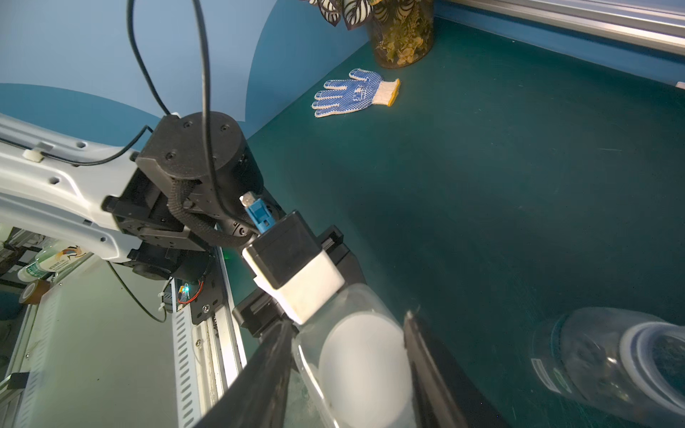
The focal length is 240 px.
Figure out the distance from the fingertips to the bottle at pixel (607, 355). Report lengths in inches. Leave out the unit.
7.1
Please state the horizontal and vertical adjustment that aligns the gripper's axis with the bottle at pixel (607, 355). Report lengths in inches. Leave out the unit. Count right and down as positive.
6.6, 2.5
